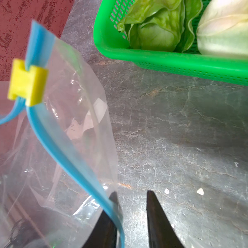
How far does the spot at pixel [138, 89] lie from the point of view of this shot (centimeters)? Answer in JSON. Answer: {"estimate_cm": 28.2}
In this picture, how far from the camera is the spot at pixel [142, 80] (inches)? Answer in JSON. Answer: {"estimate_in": 11.1}
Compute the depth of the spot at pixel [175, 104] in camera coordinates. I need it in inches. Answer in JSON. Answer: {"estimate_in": 9.4}
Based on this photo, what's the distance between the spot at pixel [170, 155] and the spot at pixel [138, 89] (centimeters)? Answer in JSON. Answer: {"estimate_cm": 13.5}
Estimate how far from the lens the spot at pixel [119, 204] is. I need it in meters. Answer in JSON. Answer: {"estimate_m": 0.251}
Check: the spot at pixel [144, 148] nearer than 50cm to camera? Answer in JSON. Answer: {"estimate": true}
